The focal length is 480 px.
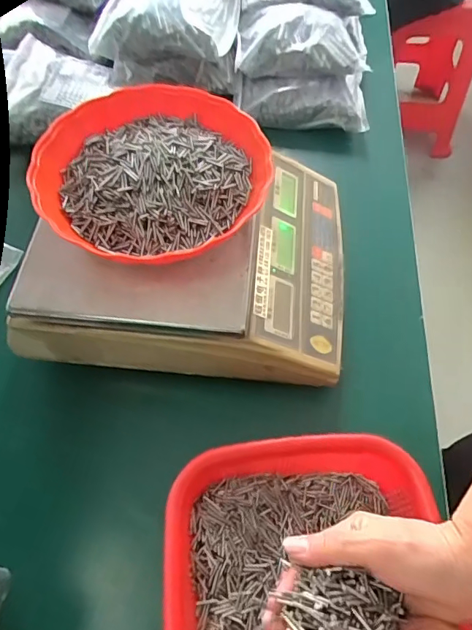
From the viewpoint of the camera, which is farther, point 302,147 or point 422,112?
point 422,112

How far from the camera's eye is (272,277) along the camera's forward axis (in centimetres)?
46.8

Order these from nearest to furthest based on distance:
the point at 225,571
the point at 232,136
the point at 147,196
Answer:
the point at 225,571 → the point at 147,196 → the point at 232,136

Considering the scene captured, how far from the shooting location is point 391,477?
1.331 feet

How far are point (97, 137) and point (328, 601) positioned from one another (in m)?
0.429

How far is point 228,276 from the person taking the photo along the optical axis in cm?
43.0

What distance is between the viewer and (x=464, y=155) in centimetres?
170.3

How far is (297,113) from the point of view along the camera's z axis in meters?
0.645

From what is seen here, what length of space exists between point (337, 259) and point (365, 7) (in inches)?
16.33

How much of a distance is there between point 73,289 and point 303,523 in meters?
0.284

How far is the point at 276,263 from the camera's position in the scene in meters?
0.477

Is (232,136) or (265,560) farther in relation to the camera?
(232,136)

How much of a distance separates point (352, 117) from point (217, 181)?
29.5cm

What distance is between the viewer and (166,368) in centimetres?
47.1

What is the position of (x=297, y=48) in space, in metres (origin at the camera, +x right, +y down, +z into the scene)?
(0.079, -0.342, 0.623)

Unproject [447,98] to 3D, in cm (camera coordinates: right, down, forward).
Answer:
(72.4, -74.1, 165.9)

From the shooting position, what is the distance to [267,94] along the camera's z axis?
0.653 meters

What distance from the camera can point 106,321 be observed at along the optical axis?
413mm

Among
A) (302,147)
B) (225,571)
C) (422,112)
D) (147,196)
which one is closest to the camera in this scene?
(225,571)

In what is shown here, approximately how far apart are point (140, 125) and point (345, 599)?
1.431 ft

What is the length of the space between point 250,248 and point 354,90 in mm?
343

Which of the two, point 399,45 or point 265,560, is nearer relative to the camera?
point 265,560

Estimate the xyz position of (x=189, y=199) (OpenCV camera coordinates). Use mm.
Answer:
(-42, -104, 435)
